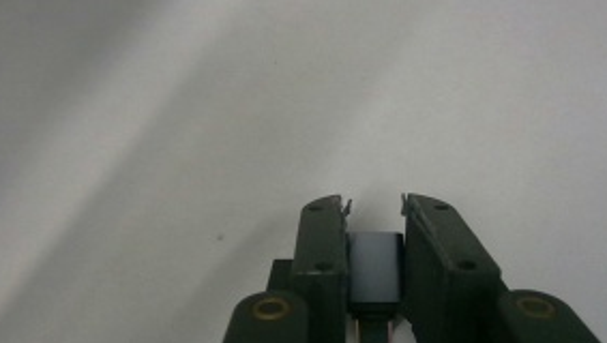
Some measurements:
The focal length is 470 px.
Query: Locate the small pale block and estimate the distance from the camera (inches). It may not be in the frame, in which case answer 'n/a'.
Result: 376,266, 3 inches
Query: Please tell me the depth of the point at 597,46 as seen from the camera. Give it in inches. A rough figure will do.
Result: About 5 inches.
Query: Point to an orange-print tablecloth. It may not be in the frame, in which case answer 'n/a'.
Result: n/a
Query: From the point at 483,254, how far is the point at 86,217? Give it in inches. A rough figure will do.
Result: About 4 inches.
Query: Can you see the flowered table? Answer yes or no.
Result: No.
